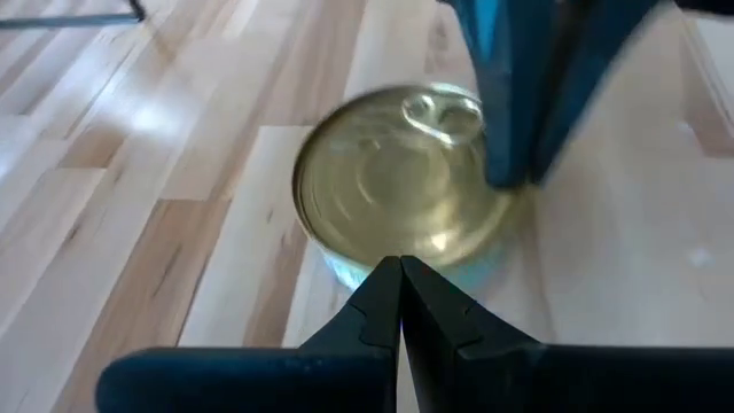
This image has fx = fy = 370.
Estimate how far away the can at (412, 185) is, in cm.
16.5
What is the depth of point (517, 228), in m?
0.151
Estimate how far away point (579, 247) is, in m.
0.143
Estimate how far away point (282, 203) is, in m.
0.177
